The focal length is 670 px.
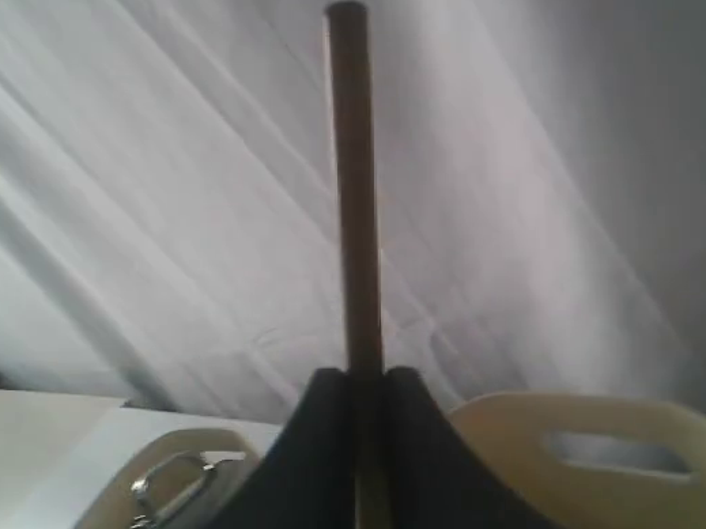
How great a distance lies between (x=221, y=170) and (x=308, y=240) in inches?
3.73

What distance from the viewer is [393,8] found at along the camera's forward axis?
1.272ft

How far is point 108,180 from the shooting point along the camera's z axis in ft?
2.16

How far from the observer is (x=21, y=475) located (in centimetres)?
92.6

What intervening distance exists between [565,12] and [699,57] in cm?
6.7

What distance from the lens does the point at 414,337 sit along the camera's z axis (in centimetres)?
57.0

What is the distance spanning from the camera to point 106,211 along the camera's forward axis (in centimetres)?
69.4

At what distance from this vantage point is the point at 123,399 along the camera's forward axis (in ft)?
3.22

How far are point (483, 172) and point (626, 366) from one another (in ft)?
0.57

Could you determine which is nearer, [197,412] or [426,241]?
[426,241]

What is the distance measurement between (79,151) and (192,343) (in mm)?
258

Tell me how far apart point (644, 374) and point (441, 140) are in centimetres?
21.5

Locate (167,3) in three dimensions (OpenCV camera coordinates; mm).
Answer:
(-133, -188, 478)

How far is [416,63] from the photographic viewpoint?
0.40 meters

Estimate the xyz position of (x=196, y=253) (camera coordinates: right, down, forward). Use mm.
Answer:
(-156, -11, 669)

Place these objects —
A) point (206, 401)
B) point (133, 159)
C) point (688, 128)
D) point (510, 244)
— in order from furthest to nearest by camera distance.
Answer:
1. point (206, 401)
2. point (133, 159)
3. point (510, 244)
4. point (688, 128)

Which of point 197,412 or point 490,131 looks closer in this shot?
point 490,131

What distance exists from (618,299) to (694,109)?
0.14 metres

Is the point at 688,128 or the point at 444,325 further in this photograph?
the point at 444,325

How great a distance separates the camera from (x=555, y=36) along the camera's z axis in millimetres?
348

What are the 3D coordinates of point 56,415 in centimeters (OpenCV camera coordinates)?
(-44.7, 22.7, 102.6)

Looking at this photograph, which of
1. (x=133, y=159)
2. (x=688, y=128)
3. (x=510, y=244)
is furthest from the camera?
(x=133, y=159)

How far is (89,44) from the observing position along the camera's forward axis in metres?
0.55
